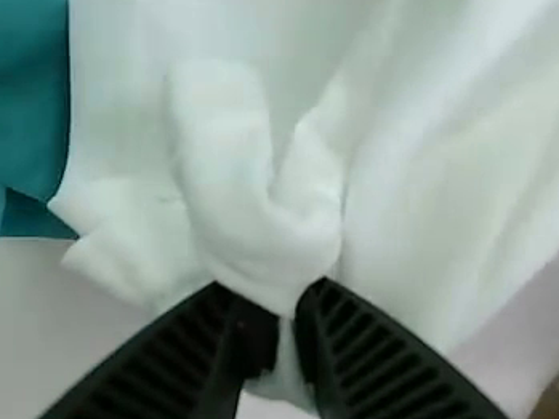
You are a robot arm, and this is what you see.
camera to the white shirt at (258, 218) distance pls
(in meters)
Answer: The distance between the lens and the white shirt at (258, 218) is 0.131 meters.
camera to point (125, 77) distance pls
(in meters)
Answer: The distance between the lens and point (125, 77) is 0.155 meters.
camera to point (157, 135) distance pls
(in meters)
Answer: The distance between the lens and point (157, 135) is 0.158 meters.
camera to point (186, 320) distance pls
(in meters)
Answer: The distance between the lens and point (186, 320) is 0.114 meters.
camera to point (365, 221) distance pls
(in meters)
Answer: The distance between the lens and point (365, 221) is 0.145 meters.
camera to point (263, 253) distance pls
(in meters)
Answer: The distance between the lens and point (263, 253) is 0.130 meters.
